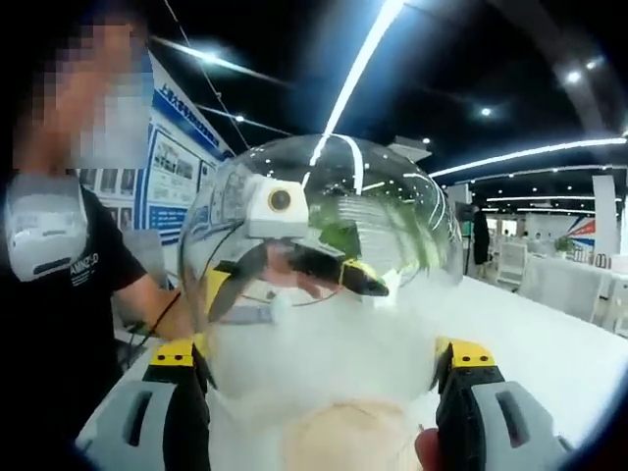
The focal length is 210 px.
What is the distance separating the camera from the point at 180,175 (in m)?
2.08

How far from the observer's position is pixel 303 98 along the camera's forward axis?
257.8cm

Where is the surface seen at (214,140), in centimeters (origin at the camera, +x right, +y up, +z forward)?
(-194.4, 181.6, 303.0)

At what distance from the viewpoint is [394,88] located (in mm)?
2132

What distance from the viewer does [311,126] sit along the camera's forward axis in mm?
3395

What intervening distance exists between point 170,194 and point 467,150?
4.93 m

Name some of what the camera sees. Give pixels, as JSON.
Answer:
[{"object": "person", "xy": [49, 334]}]

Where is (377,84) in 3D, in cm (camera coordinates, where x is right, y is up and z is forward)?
(73.8, 212.0, 213.1)

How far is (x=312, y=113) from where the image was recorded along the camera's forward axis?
296.5 centimetres

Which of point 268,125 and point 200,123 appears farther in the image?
point 268,125

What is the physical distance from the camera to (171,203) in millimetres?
1964

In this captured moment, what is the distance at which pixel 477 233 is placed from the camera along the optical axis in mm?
3176

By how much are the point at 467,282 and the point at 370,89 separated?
107.78 inches

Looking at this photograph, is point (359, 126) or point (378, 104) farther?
point (359, 126)

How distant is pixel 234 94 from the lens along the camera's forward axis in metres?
2.40

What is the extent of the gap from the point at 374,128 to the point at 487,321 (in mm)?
3734

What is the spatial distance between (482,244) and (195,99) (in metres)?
5.41

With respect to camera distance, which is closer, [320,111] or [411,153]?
[320,111]
